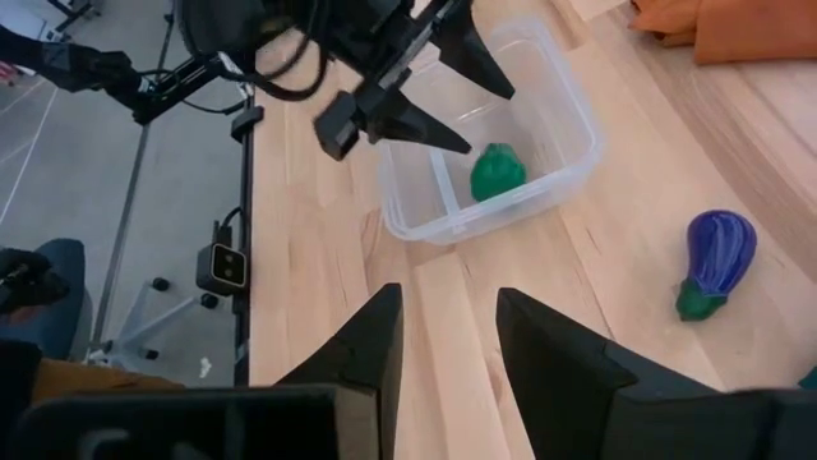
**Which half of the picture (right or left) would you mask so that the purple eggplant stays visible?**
left

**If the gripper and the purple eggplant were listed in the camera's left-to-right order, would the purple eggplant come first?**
no

